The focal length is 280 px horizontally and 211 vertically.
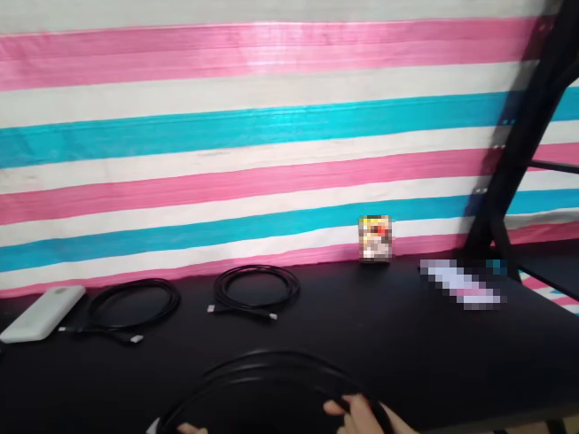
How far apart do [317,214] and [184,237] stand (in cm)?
29.2

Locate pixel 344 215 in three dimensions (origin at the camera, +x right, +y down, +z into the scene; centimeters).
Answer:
(12.3, -0.5, 63.0)

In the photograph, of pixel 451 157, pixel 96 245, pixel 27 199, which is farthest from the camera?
pixel 451 157

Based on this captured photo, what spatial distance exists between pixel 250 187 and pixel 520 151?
535mm

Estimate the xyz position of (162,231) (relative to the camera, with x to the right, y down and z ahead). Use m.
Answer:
(-0.257, 0.040, 0.545)

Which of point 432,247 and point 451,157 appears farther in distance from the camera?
point 432,247

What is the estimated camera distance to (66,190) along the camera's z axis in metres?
0.464

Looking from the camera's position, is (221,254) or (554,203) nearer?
(221,254)

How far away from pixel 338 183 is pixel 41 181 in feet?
1.753

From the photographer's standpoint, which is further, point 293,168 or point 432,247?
point 432,247

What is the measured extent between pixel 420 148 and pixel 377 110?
13.9cm

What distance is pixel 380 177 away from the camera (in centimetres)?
58.9

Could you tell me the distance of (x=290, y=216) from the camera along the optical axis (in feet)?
1.981

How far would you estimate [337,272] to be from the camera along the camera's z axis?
62.8 centimetres

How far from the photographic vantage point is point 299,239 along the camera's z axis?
63.0cm

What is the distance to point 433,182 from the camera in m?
0.612

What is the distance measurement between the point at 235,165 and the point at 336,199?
23.0 centimetres

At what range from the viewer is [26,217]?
46.9 centimetres

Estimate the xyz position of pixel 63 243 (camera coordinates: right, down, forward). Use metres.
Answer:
(-0.436, 0.068, 0.509)

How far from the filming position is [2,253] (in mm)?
491

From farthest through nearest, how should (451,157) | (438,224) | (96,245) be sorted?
1. (438,224)
2. (451,157)
3. (96,245)

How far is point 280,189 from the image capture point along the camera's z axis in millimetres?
557

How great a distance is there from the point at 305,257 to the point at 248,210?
200 millimetres
